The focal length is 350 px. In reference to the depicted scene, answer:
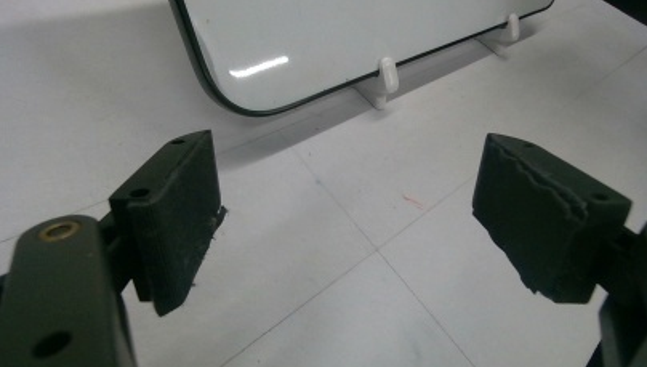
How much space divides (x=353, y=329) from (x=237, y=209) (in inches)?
3.14

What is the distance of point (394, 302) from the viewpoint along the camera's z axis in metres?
0.168

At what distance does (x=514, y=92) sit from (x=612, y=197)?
271 mm

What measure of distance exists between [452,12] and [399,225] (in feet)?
0.574

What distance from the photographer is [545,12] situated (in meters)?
0.425

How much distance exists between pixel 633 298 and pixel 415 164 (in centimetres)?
16.4

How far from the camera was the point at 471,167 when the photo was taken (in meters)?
0.235

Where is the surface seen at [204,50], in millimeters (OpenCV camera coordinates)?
(-53, -60, 155)

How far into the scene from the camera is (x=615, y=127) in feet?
1.021

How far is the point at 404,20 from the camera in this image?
0.230 metres

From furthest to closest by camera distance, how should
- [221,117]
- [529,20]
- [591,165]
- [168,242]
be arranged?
[529,20]
[591,165]
[221,117]
[168,242]

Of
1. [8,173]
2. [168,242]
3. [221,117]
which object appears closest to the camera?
[168,242]

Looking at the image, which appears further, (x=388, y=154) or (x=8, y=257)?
(x=388, y=154)

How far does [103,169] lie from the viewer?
171mm

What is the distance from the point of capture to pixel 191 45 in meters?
0.153

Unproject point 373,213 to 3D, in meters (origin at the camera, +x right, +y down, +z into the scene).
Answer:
(0.028, 0.017, 0.194)

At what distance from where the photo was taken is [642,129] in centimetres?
32.1

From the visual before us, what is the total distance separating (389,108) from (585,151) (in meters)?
0.170

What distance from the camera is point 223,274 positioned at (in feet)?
0.508

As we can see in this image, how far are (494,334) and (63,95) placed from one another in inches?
10.24

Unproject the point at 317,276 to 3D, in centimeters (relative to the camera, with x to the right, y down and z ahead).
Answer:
(-0.3, 4.4, 16.6)

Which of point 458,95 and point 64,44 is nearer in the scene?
point 64,44
